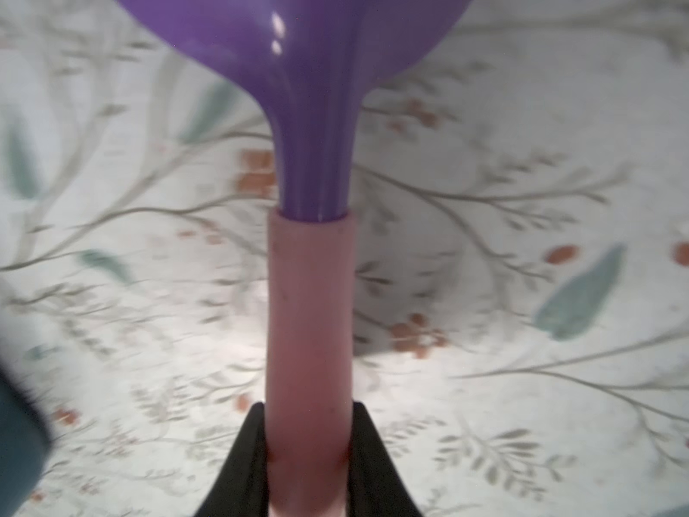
the spot at pixel (188, 486) further from lens than the spot at pixel (238, 102)
Yep

Where along the depth axis is the spot at pixel (214, 286), counting from the camera? Round it.
10 cm

From where this photo was taken, how far away is the spot at pixel (454, 352)? Round it.
11 cm

4 cm — is the spot at pixel (647, 146) closer than that to the camera?
Nope

what is distance between the spot at pixel (188, 486) and the spot at pixel (78, 162)
Round it.
16 cm

Find the depth of the spot at pixel (78, 162). Round it.
9 cm

How much distance separates the camera from the spot at pixel (562, 226)? Round it.
9 cm

